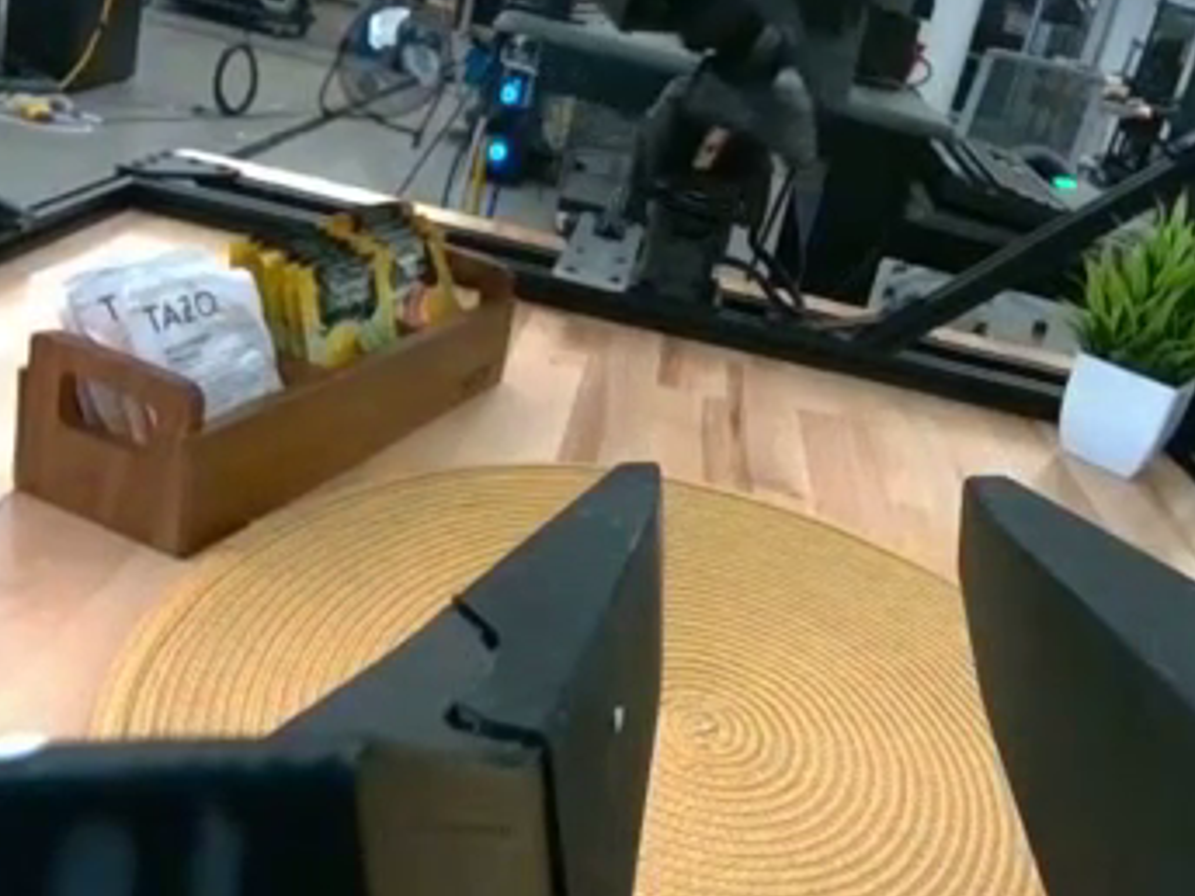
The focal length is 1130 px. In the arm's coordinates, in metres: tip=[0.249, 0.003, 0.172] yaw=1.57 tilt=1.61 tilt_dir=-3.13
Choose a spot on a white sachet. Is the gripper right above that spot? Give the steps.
White sachet: pixel (175, 331)
Spot straight below the gripper: below the image
Gap right in the image ~ -0.169 m
Gap up in the image ~ 0.246 m
Image right, in the arm's axes = (cos(yaw), sin(yaw)) = (cos(1.57), sin(1.57)) = (0.001, 1.000)
Image up, in the arm's axes = (-sin(yaw), cos(yaw)) = (-1.000, 0.001)
Move = gap right * image right + gap up * image up = -0.169 * (0.001, 1.000) + 0.246 * (-1.000, 0.001) = (-0.246, -0.169) m
Target = tip + move = (0.249, 0.003) + (-0.246, -0.169) = (0.003, -0.166) m
Length of the move = sqrt((-0.246)**2 + (-0.169)**2) = 0.298 m
Lined up (within 0.02 m)? 0.298 >= 0.02, so no
